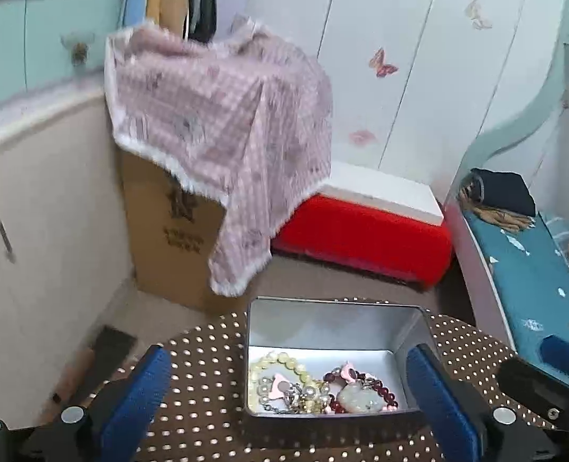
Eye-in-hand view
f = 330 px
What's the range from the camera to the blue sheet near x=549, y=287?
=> ~90.7 centimeters
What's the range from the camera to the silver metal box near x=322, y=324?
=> ~25.5 centimeters
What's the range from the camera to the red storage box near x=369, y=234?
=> ~129.3 centimeters
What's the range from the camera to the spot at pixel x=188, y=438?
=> ~19.8 centimeters
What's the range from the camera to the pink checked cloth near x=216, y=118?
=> ~71.4 centimeters
